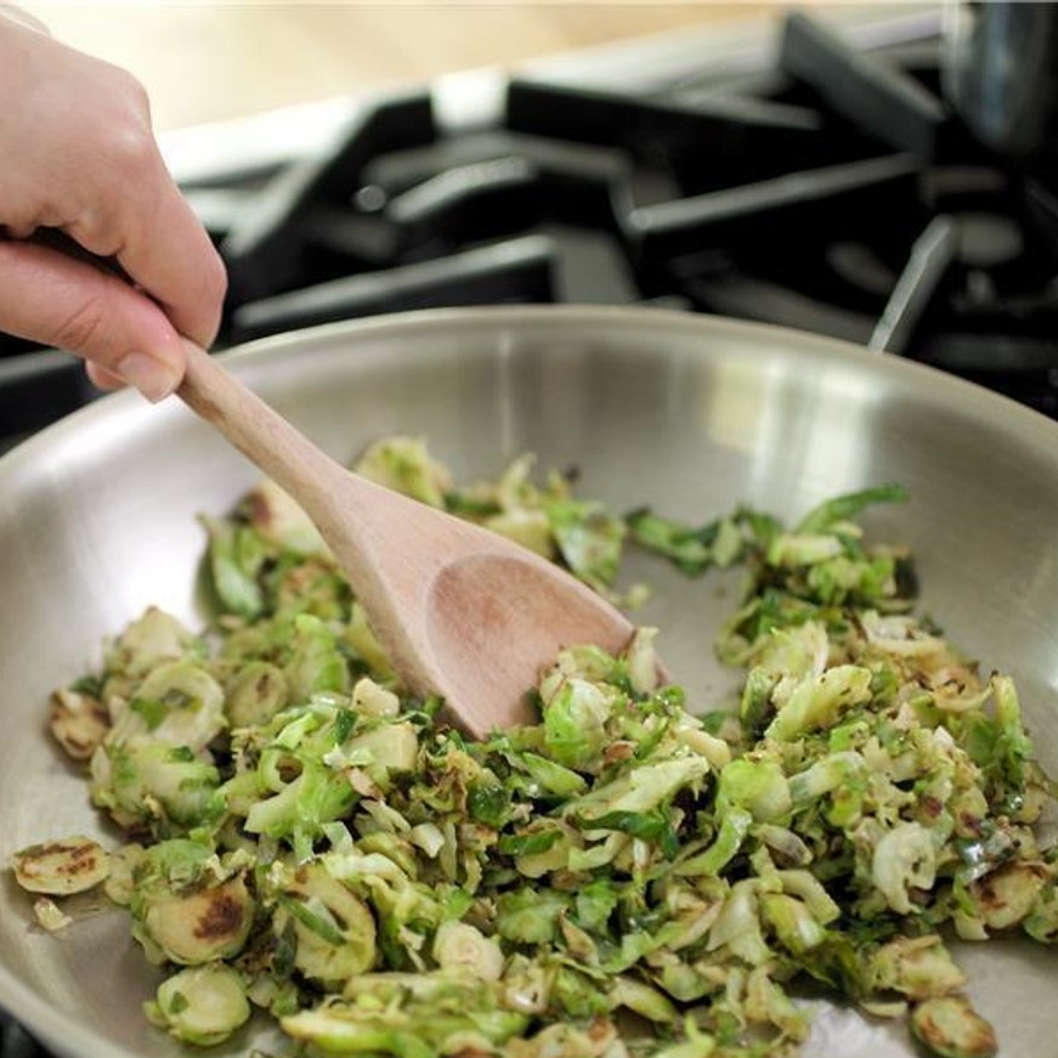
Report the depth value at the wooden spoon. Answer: 0.672 meters
